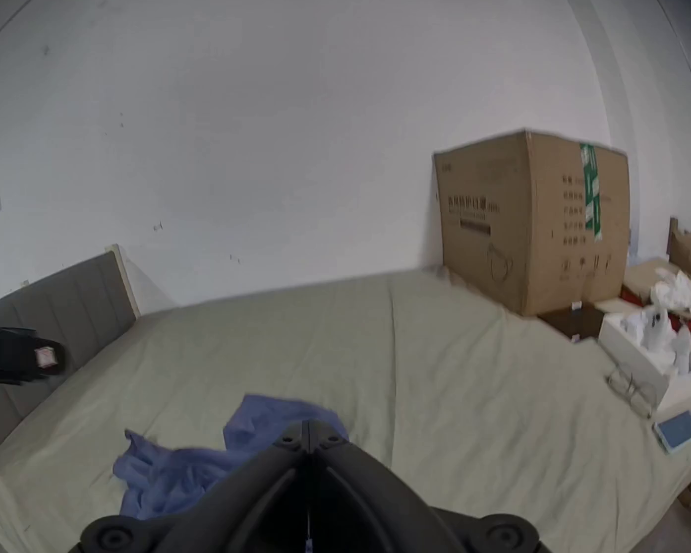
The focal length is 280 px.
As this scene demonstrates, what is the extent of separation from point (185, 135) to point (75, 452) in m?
1.203

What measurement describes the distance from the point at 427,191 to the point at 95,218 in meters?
1.595

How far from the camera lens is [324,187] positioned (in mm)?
1137

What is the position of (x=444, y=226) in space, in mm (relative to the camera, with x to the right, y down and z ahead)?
(440, -224, 1197)

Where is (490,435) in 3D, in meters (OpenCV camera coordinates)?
(0.239, 0.239, 0.362)

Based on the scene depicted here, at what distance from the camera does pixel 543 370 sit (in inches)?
19.11

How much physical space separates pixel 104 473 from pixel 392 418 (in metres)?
0.538

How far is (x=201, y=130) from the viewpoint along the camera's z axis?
996mm

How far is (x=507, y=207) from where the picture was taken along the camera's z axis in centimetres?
72.9

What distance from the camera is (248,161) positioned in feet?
3.500

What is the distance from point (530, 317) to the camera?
2.310ft

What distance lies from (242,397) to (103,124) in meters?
1.434

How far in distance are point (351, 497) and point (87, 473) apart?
23.31 inches

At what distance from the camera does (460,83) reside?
1053mm

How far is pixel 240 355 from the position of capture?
679 mm

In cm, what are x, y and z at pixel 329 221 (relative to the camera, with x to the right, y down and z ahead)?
(-6.5, -23.3, 117.7)

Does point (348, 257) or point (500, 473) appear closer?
point (500, 473)

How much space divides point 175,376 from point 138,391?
112mm

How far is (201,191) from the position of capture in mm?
1071

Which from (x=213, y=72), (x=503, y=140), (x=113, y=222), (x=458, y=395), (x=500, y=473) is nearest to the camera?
(x=500, y=473)

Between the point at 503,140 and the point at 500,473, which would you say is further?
the point at 503,140

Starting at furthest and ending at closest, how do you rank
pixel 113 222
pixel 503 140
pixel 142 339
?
pixel 113 222, pixel 142 339, pixel 503 140

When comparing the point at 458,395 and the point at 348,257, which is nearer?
the point at 458,395
